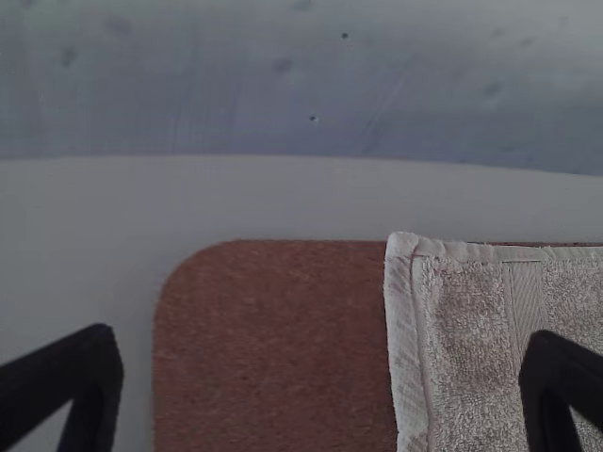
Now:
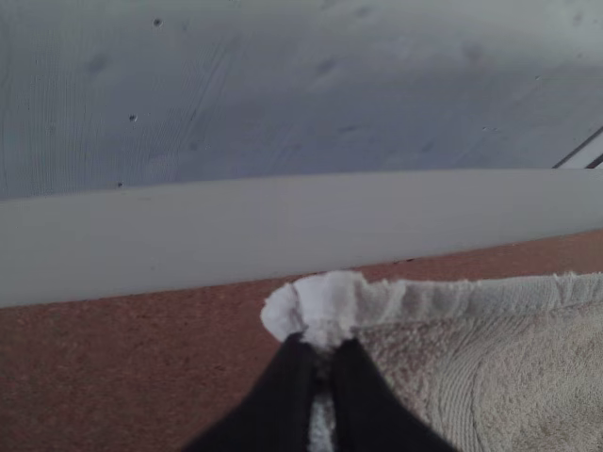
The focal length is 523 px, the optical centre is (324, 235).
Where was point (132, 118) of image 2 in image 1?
[312, 118]
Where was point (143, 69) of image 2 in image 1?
[328, 74]
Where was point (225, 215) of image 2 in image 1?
[436, 190]
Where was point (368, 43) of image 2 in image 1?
[529, 72]
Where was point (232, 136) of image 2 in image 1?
[403, 146]
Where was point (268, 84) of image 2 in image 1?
[440, 101]
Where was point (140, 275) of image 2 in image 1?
[368, 227]
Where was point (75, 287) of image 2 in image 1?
[311, 230]
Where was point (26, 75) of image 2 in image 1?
[211, 65]
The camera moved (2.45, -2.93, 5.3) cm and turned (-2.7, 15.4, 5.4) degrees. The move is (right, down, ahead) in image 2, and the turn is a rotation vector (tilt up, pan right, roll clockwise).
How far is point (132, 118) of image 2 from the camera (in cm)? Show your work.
Same point in image 1: (312, 118)
Lens distortion: too large to triangulate
Estimated depth ≈ 56.1 cm
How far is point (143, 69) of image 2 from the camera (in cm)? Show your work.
Same point in image 1: (328, 74)
Lens distortion: too large to triangulate
Estimated depth ≈ 49.5 cm
